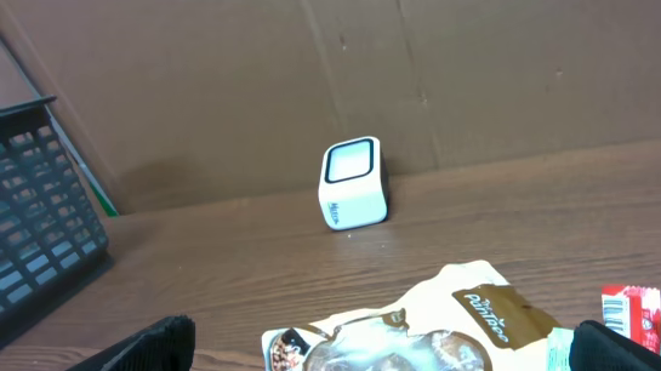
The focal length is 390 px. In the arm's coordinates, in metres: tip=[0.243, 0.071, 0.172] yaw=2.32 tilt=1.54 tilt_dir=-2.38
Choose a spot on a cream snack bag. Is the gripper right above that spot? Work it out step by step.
Cream snack bag: at (440, 353)
Where the gripper would land: below the picture
Error right in the picture ≈ -0.004 m
Error up in the picture ≈ 0.136 m
Picture right, in the arm's axes = (cos(yaw), sin(yaw)) = (cos(2.32), sin(2.32)) = (-0.681, 0.732)
Picture up, in the arm's axes = (-sin(yaw), cos(yaw)) = (-0.732, -0.681)
Move = error right · picture right + error up · picture up = -0.004 · (-0.681, 0.732) + 0.136 · (-0.732, -0.681) = (-0.097, -0.096) m
New position = tip + move = (0.243, 0.071) + (-0.097, -0.096) = (0.146, -0.025) m
Distance to move = √((-0.097)² + (-0.096)²) = 0.136 m
Lined up (within 0.02 m)? 0.136 ≥ 0.02, so no
